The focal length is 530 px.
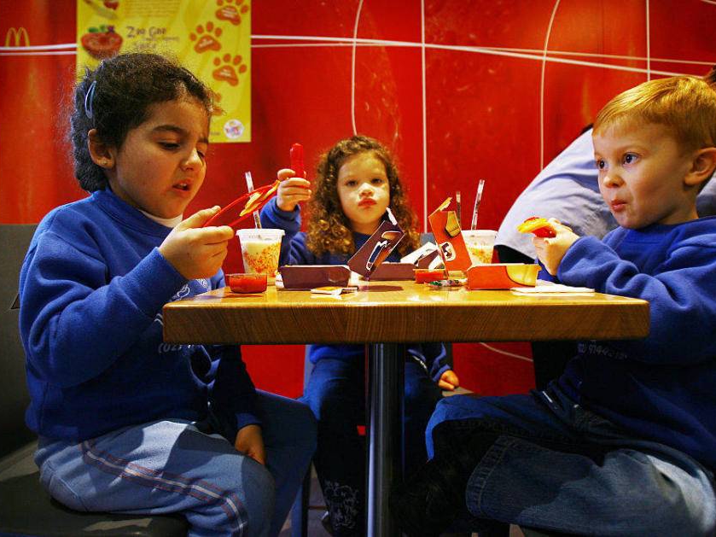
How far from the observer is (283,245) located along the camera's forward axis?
212 centimetres

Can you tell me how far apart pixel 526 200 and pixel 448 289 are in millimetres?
1042

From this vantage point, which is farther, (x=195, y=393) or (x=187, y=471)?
(x=195, y=393)

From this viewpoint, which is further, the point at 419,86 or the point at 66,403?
the point at 419,86

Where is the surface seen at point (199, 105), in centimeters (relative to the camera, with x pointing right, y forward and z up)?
(-38, 126, 39)

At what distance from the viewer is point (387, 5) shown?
2781 mm

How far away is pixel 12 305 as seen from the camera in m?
1.26

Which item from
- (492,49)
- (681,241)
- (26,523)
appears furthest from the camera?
(492,49)

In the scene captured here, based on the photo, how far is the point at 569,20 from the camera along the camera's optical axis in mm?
2807

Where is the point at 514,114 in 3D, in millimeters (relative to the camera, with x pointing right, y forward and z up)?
(831, 2828, 819)

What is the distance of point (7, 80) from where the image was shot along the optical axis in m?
2.87

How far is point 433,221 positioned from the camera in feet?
3.79

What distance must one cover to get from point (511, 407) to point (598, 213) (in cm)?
91

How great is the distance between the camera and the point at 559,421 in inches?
44.6

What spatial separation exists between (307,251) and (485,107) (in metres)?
1.33

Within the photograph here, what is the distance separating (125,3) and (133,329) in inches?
102

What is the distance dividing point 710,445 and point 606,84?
2.38m

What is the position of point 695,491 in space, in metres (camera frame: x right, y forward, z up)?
(0.54, 0.86, -0.36)

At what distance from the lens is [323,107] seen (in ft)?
9.25

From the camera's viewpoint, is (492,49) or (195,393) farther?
(492,49)

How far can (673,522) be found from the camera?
817mm

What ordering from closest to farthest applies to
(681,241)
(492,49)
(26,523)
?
1. (26,523)
2. (681,241)
3. (492,49)

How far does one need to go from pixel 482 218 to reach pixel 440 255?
5.49 feet
